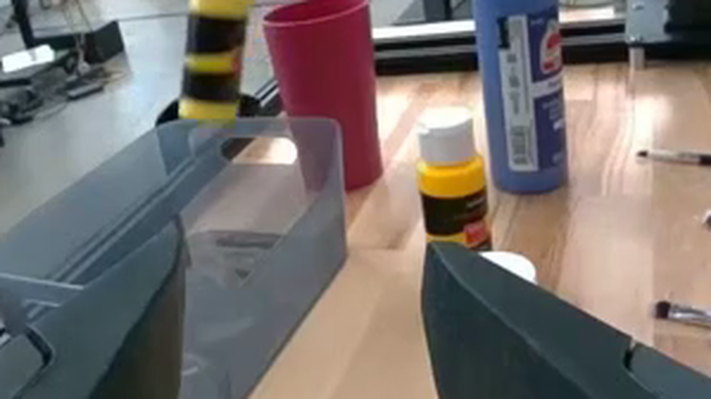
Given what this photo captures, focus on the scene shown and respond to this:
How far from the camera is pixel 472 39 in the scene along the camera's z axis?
0.813 metres

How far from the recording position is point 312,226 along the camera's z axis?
41.1cm

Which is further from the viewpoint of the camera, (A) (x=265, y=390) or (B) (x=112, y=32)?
(B) (x=112, y=32)

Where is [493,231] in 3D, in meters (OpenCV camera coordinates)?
(0.081, 0.019, 0.486)

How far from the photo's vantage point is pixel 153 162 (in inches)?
18.95

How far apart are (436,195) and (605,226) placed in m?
0.124

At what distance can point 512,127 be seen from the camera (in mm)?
505

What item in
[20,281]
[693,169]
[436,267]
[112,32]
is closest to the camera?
[436,267]

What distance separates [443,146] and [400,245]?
0.112 m

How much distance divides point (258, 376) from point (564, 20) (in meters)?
0.569

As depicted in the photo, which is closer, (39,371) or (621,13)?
(39,371)

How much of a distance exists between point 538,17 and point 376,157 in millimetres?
162

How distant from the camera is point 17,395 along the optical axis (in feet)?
0.200

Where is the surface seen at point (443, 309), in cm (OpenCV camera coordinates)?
(1.1, 1.4, 10.2)

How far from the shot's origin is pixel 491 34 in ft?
1.584

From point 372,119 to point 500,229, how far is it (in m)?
0.130

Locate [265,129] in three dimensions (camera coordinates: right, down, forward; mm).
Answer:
(-57, -44, 479)

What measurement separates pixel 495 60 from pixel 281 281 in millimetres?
208

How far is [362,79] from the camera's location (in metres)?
0.538

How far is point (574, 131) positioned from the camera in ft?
1.983

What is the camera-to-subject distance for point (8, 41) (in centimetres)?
470.4

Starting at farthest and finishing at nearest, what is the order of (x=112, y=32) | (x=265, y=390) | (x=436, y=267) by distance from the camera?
(x=112, y=32) → (x=265, y=390) → (x=436, y=267)

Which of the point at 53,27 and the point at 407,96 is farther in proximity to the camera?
the point at 53,27
